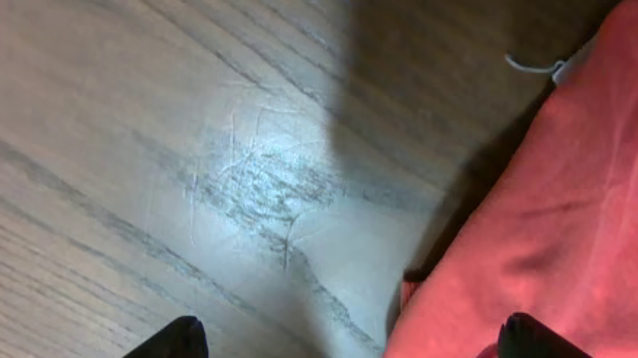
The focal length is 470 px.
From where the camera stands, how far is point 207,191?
169 mm

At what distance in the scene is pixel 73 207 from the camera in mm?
179

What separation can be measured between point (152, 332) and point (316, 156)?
10.0 centimetres

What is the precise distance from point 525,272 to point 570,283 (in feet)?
0.051

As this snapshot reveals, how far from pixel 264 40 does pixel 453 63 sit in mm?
60

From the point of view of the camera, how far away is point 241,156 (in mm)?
163

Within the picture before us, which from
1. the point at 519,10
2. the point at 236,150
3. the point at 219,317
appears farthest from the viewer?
the point at 219,317

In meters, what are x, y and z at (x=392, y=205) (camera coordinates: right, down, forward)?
(0.025, 0.009, 0.161)

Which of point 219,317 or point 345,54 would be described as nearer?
point 345,54

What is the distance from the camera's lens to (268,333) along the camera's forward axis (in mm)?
185

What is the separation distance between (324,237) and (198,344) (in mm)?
78

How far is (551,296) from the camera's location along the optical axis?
0.157 m

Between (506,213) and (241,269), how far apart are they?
0.316ft

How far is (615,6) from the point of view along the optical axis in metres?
0.131

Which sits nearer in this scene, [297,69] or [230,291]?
[297,69]

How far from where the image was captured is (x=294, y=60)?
0.493 feet

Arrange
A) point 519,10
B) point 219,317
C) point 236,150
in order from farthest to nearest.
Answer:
point 219,317
point 236,150
point 519,10

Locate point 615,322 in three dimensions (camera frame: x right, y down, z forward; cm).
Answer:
(10.4, 5.0, 15.8)

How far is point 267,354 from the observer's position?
7.42 inches

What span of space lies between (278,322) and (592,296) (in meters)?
0.113

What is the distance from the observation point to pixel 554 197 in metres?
0.148

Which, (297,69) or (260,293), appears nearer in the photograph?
(297,69)

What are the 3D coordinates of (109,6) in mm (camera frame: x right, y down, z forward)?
(-66, -55, 153)
